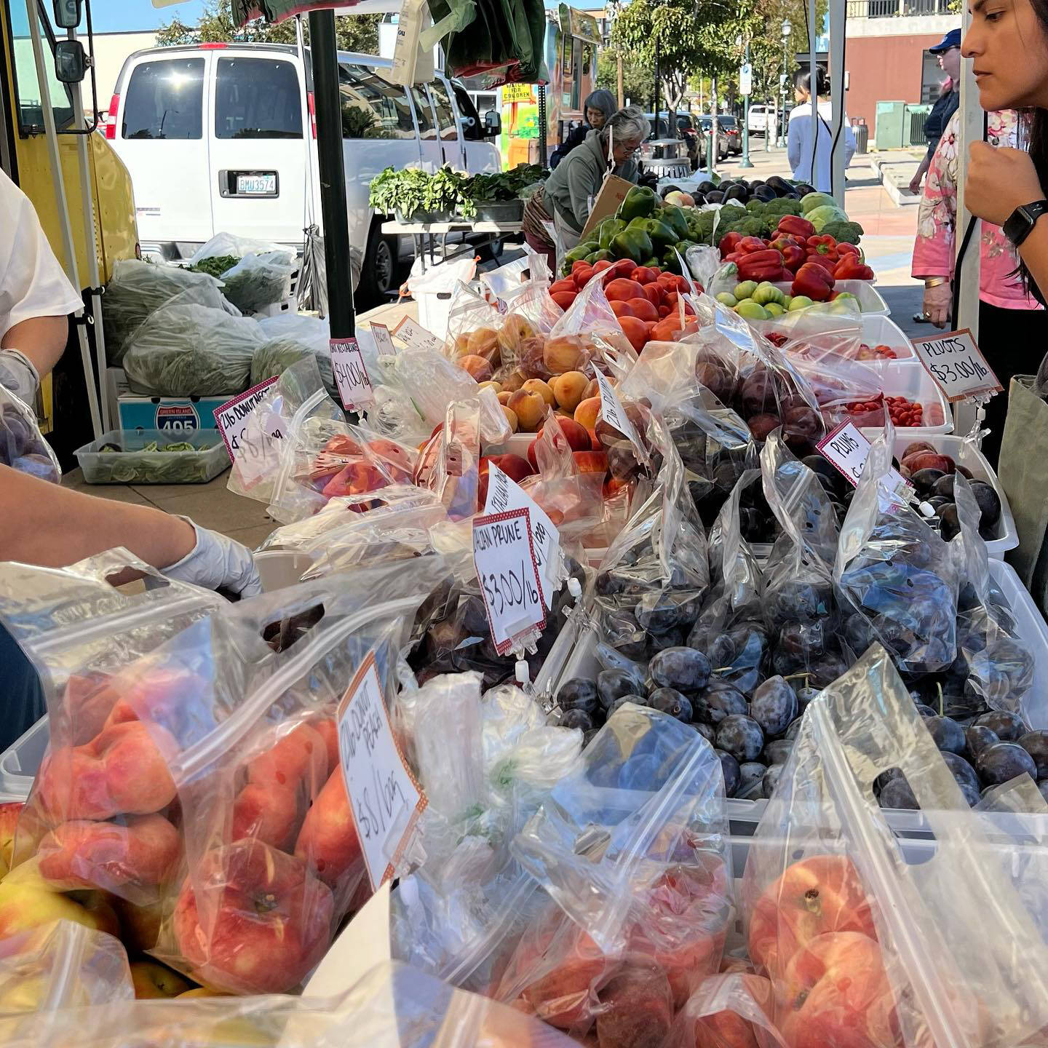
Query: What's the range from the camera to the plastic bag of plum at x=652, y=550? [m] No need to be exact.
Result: 1.52 meters
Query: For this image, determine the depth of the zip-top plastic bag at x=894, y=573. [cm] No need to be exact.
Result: 142 centimeters
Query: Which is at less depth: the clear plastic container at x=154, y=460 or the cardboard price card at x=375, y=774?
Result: The cardboard price card
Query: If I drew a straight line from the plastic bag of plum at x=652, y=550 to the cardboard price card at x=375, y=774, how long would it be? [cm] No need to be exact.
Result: 56 centimeters
